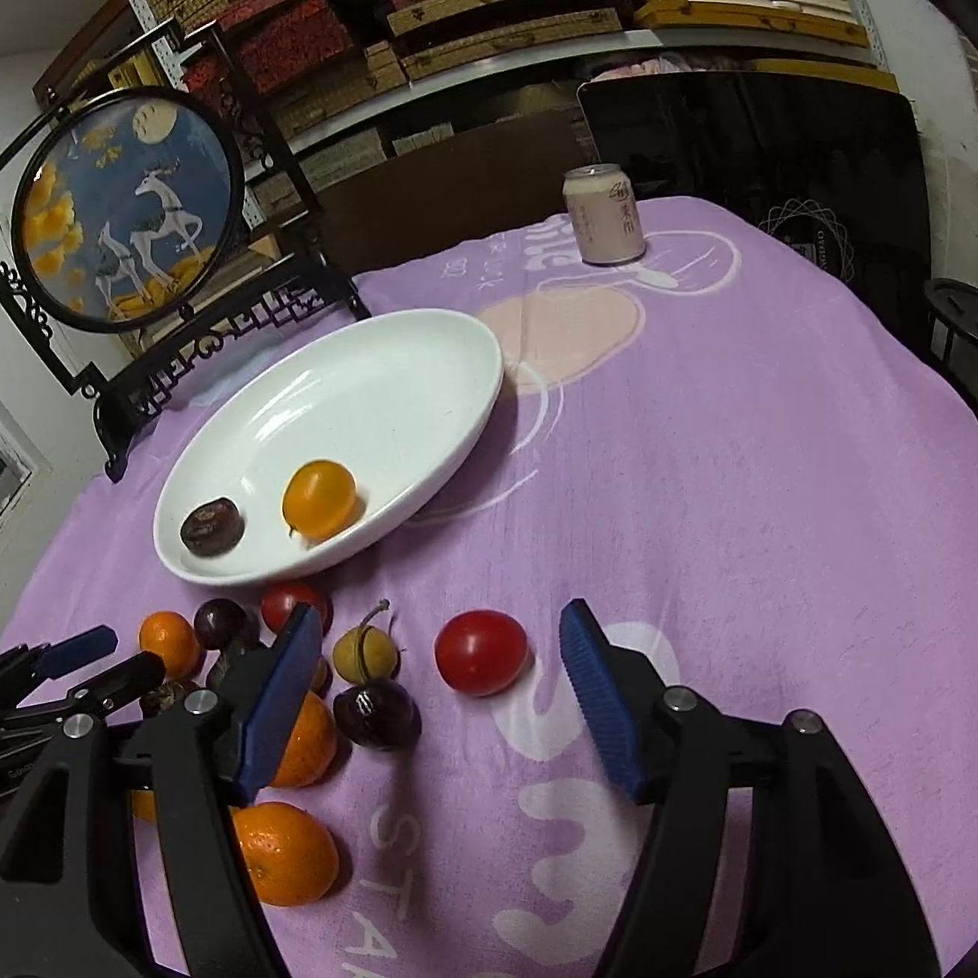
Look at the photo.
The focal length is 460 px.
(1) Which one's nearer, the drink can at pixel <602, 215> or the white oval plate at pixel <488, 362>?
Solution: white oval plate
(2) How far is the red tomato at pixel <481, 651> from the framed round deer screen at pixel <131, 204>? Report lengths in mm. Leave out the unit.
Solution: 567
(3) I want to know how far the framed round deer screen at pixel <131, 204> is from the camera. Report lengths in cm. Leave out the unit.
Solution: 35.7
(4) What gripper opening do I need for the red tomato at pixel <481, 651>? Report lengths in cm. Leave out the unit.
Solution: 3.2
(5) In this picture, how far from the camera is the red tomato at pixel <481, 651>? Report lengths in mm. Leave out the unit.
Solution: 144
